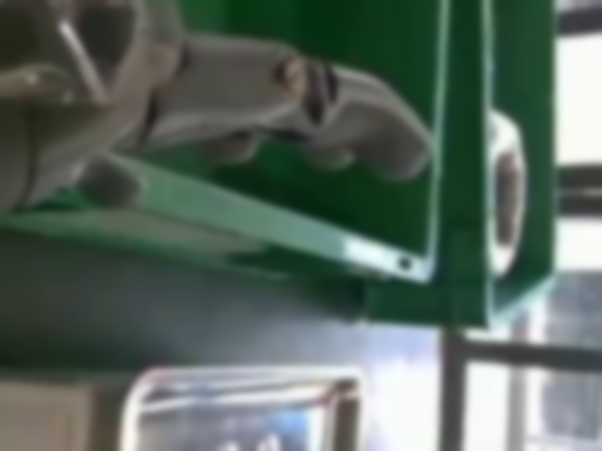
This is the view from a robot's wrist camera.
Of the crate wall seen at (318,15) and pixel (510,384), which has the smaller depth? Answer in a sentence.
That's the crate wall seen at (318,15).
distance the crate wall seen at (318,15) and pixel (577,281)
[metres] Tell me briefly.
About 2.54 meters.
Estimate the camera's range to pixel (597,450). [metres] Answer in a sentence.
The camera is 2.81 meters from pixel (597,450).
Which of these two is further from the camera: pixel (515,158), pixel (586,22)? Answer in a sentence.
Pixel (586,22) is more distant.
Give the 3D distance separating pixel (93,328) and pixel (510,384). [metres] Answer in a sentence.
I get 2.76 meters.
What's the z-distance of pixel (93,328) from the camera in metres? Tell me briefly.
0.40 meters, roughly.
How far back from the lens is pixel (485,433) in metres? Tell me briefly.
Close to 2.98 meters.
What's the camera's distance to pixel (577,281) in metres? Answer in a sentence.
It's roughly 2.88 meters from the lens.
